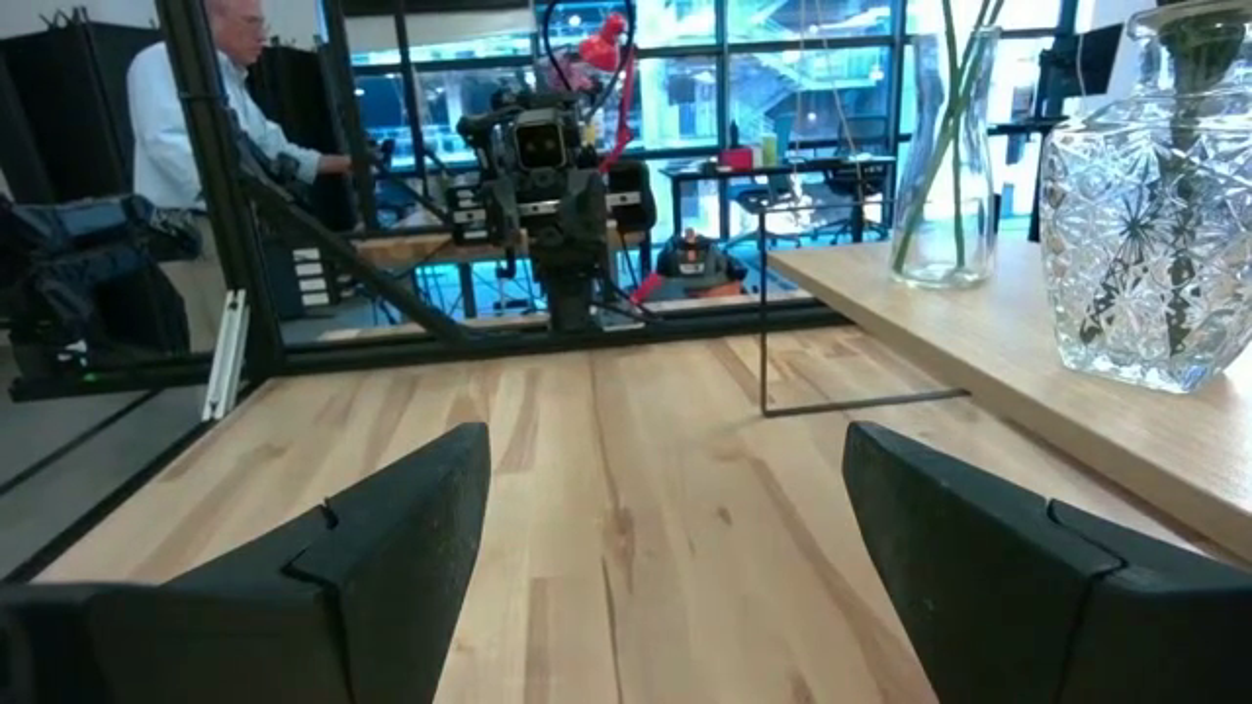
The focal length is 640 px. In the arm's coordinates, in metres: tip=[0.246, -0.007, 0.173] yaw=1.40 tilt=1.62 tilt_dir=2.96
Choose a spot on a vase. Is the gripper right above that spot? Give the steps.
Vase: at (1145, 233)
Going straight down, the gripper lands: below the picture
Error right in the picture ≈ 0.169 m
Error up in the picture ≈ 0.115 m
Picture right, in the arm's axes = (cos(yaw), sin(yaw)) = (cos(1.40), sin(1.40)) = (0.170, 0.985)
Picture up, in the arm's axes = (-sin(yaw), cos(yaw)) = (-0.985, 0.170)
Move = error right * picture right + error up * picture up = 0.169 * (0.170, 0.985) + 0.115 * (-0.985, 0.170) = (-0.085, 0.186) m
Target = tip + move = (0.246, -0.007) + (-0.085, 0.186) = (0.161, 0.179) m
Distance to move = sqrt((-0.085)^2 + 0.186^2) = 0.205 m
Lined up (within 0.02 m)? 0.205 >= 0.02, so no
